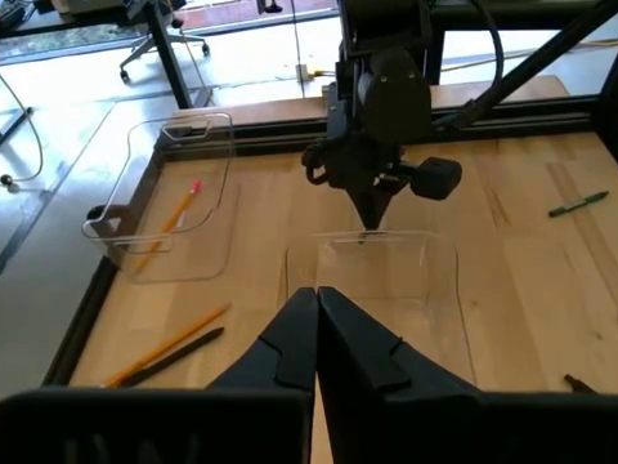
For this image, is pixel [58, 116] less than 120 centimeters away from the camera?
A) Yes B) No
B
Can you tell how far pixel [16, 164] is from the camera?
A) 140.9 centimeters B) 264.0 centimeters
B
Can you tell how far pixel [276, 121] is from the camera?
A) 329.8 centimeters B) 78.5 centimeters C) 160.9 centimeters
B
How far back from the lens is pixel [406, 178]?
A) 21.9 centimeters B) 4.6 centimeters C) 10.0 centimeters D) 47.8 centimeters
D
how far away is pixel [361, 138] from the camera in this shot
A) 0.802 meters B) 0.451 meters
B
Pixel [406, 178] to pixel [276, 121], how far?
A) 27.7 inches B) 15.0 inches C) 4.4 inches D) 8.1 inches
B
